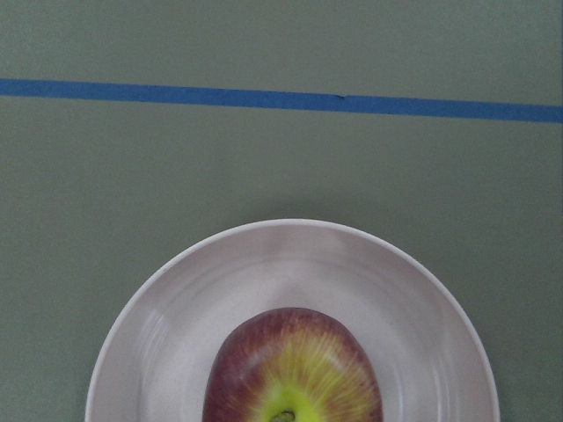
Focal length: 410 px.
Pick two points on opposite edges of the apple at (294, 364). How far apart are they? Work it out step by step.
Actual span ≈ 6.6 cm
Endpoints: (213, 364), (369, 364)
Apparent span = 369 − 213 = 156 px
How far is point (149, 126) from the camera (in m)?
0.233
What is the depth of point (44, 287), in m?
0.229
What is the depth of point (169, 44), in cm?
23.5
